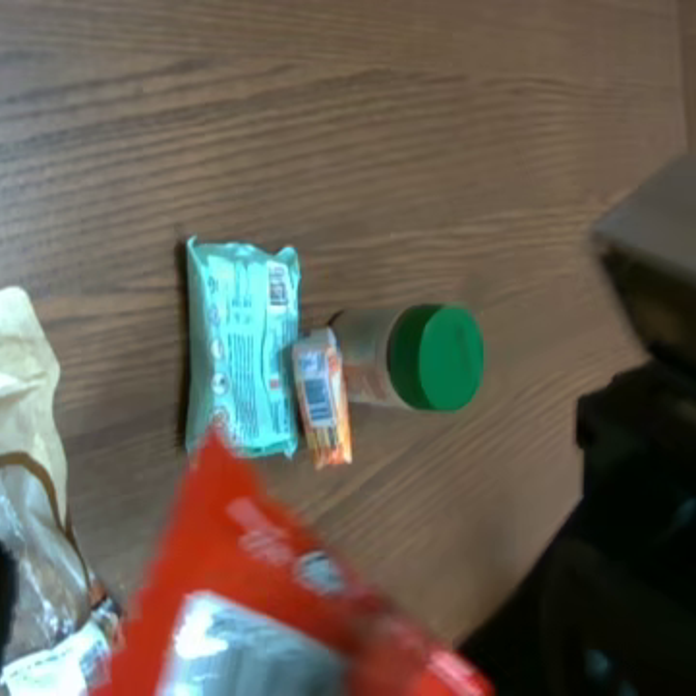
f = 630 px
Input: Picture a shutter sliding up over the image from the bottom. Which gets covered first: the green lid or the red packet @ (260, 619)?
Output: The red packet.
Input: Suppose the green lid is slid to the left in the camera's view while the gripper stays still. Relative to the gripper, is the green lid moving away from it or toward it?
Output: Toward it.
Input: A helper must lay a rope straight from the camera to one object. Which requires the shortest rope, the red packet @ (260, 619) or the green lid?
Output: The red packet.
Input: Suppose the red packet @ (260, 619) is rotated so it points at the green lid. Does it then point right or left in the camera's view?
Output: Right.
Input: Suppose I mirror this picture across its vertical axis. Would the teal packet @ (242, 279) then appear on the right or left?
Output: Right.
